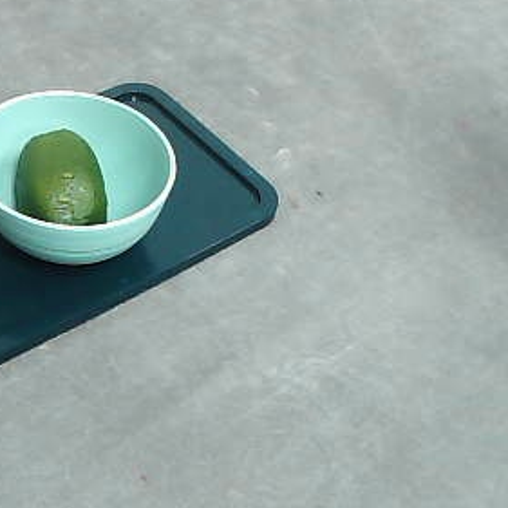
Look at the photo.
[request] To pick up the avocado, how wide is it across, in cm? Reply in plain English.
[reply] The avocado measures 5.0 cm across.
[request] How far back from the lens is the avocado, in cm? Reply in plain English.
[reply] The range from the camera to the avocado is 47.6 cm.
